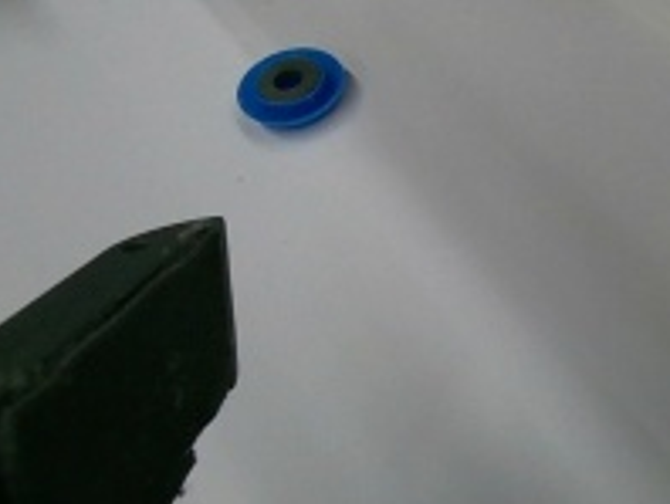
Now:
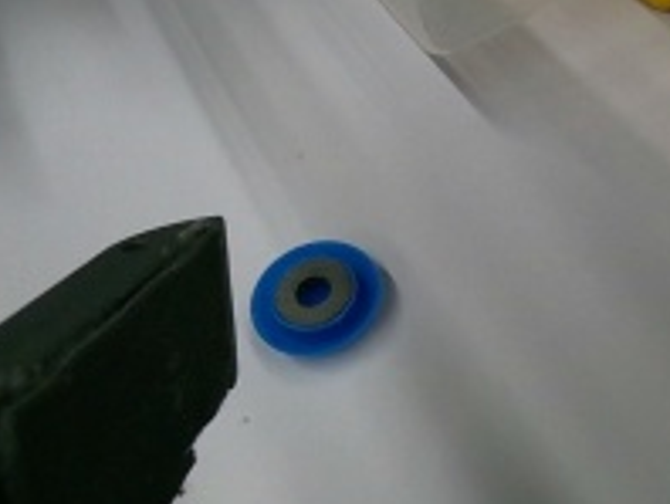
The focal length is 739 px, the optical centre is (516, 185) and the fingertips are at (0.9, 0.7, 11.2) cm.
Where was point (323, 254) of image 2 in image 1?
[295, 55]
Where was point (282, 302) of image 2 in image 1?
[262, 87]
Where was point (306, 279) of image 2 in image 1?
[281, 71]
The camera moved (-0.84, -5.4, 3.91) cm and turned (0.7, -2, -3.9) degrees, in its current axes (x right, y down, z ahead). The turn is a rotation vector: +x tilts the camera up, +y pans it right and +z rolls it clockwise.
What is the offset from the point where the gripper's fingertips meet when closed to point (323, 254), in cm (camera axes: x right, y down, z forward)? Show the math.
Same point in image 1: (295, 55)
Lens distortion: small
Without the rotation = (295, 55) rotated by (-0.7, 2, 3.9) degrees = (332, 52)
Shift in y = 52 - 254 = -202 px
Pixels from centre = 52 - 185 = -133 px
Depth = (focal length × move down - pixels from centre × move ahead) / shift = (739 × (-5.4) - (-133) × 3.91) / (-202) = (-3990.6 - (-520.03)) / (-202) = -3470.57 / (-202) = 17.2 cm
Right of the camera = (x - centre x) × depth / focal length = (323 - 516) × 17.2 / 739 = -4.5 cm
Down from the camera = (y - centre y) × depth / focal length = (254 - 185) × 17.2 / 739 = 1.6 cm
Offset = (right, down, depth) - fingertips = (-4.5, 1.6, 17.2) - (0.9, 0.7, 11.2) = (-5.4, 0.9, 6.0) cm
Would the fingertips close on that exact spot? no
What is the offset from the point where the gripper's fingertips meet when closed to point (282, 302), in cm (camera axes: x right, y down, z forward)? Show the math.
Same point in image 1: (262, 87)
Lens distortion: small
Without the rotation = (262, 87) rotated by (-0.7, 2, 3.9) degrees = (298, 81)
Shift in y = 81 - 302 = -221 px
Pixels from centre = 81 - 185 = -104 px
Depth = (focal length × move down - pixels from centre × move ahead) / shift = (739 × (-5.4) - (-104) × 3.91) / (-221) = (-3990.6 - (-406.64)) / (-221) = -3583.96 / (-221) = 16.2 cm
Right of the camera = (x - centre x) × depth / focal length = (282 - 516) × 16.2 / 739 = -5.1 cm
Down from the camera = (y - centre y) × depth / focal length = (302 - 185) × 16.2 / 739 = 2.6 cm
Offset = (right, down, depth) - fingertips = (-5.1, 2.6, 16.2) - (0.9, 0.7, 11.2) = (-6.0, 1.9, 5.0) cm
Would the fingertips close on that exact spot? no
